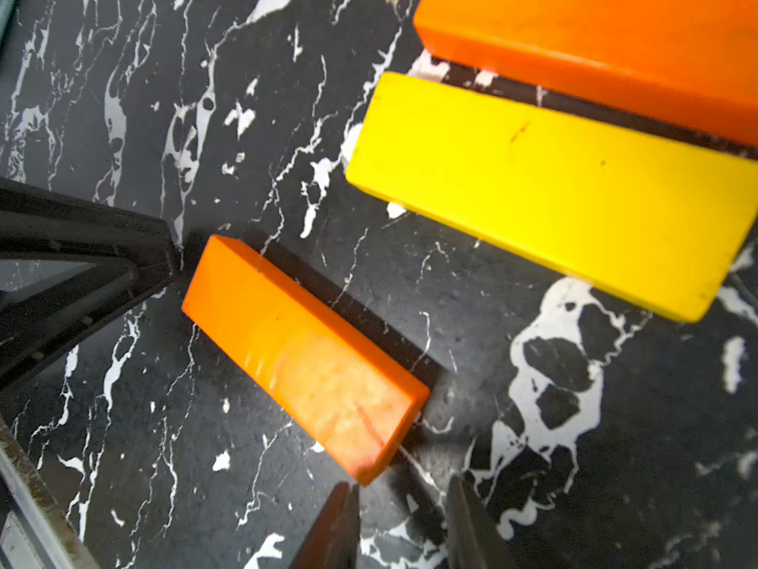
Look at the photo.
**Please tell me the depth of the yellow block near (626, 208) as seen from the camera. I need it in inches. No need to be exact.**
3 in.

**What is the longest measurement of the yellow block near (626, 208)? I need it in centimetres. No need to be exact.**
9 cm.

